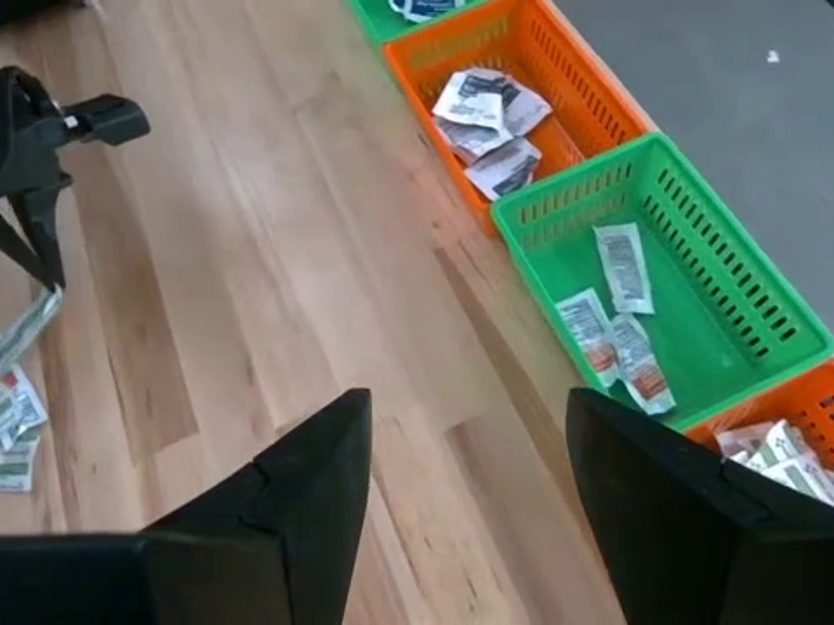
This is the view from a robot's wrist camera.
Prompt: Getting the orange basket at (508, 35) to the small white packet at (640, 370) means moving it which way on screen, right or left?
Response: right

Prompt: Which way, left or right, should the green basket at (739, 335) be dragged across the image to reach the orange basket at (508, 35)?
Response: left

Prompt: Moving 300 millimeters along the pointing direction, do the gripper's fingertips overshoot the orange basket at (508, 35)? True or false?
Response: false

